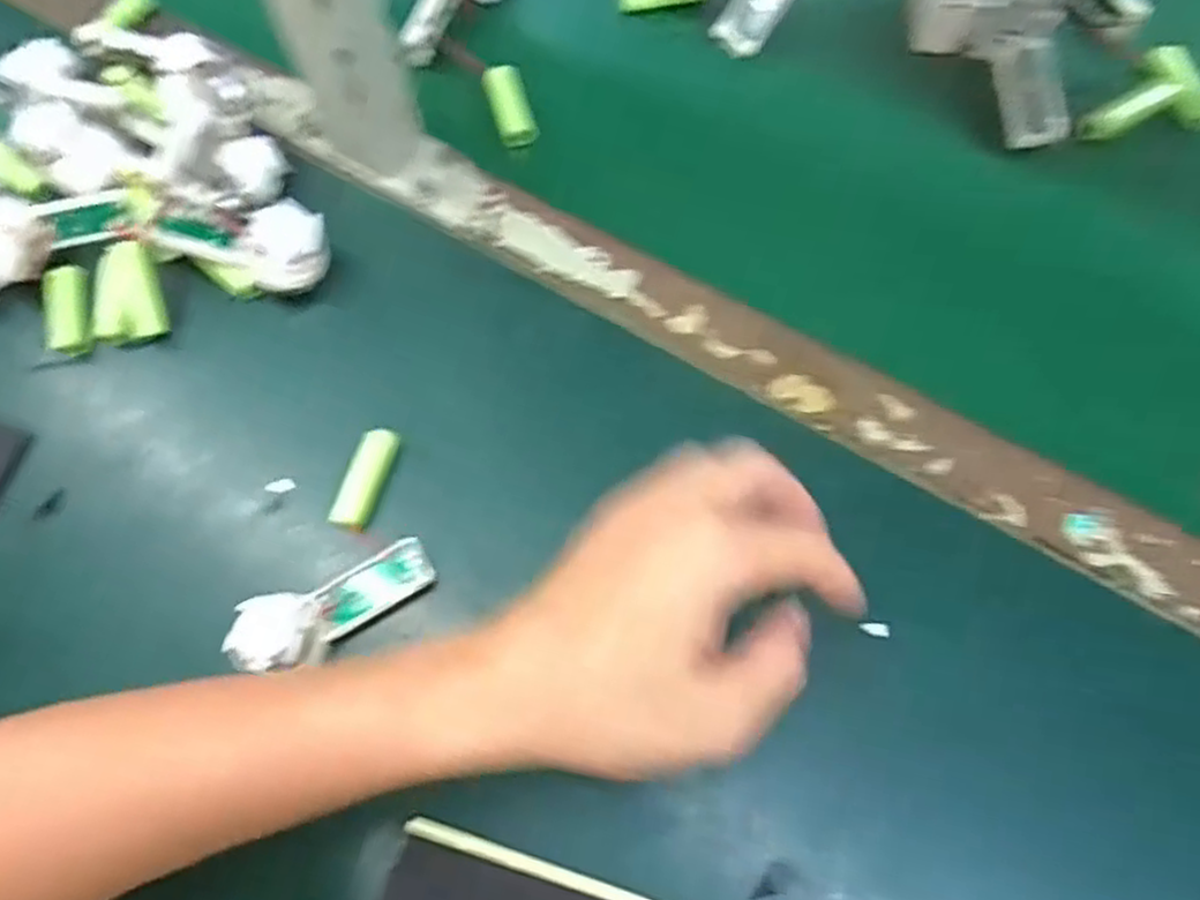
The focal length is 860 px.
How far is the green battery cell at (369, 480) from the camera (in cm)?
42.1
